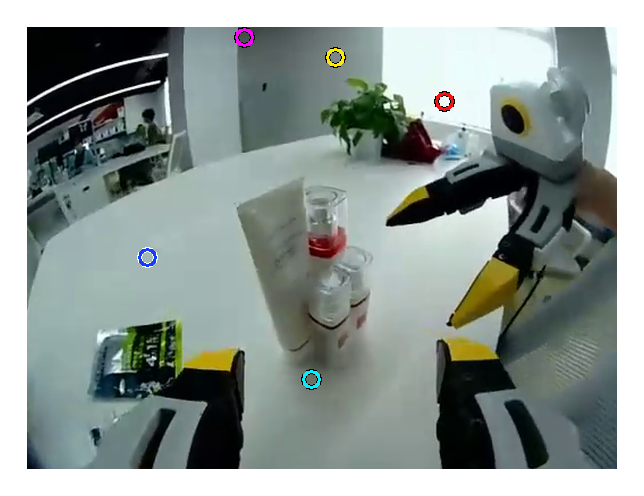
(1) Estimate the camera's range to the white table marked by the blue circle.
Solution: Roughly 0.40 m
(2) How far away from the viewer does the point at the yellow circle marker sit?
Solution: Roughly 2.09 m
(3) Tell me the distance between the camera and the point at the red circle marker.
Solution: Roughly 1.77 m
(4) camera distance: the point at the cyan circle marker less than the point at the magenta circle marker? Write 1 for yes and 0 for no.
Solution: 1
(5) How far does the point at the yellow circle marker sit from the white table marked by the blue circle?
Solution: Roughly 2.81 m
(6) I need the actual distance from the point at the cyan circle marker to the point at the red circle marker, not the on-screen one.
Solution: Roughly 2.48 m
